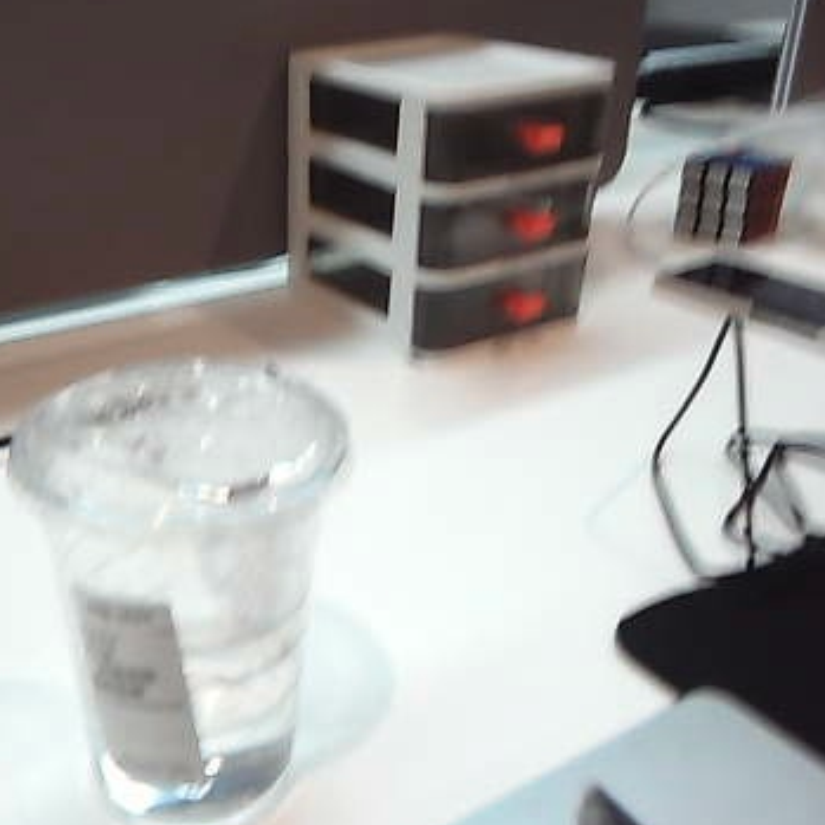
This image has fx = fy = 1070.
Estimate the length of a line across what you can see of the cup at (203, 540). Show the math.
True size ~ 14.2 cm
Endpoints: (153, 366), (278, 797)
Size in pixels = sqrt((278 - 153)**2 + (797 - 366)**2) = 449 px
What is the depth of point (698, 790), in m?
0.311
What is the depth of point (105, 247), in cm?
67.5
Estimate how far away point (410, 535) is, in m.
0.471
